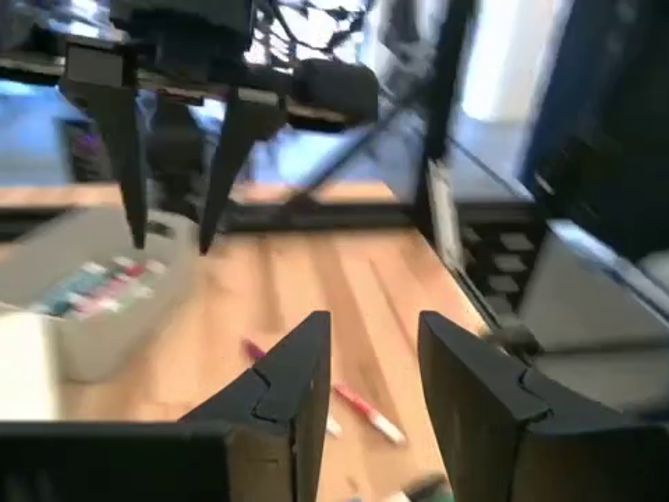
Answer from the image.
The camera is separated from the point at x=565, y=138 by 27.9 in.
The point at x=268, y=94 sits 8.8 in from the camera.
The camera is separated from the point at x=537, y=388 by 2.7 in.
